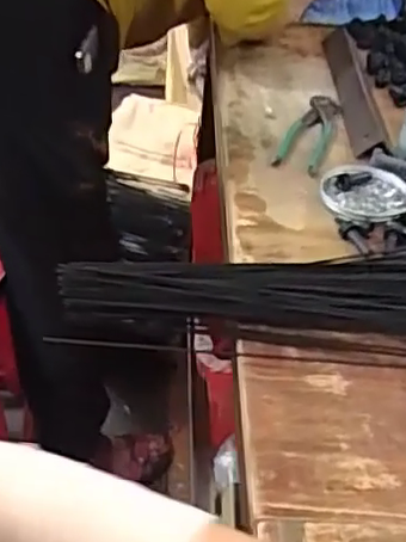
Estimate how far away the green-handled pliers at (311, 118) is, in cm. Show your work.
Edge pixels: (336, 101), (307, 171)
Real size across the view ≈ 8.6 cm
Size in the image = √((336 - 307)² + (171 - 101)²) = 76 px
Focal length ≈ 720 px
Distance = focal length · real size / size in the image = 720 · 8.6 / 76 = 81.5 cm
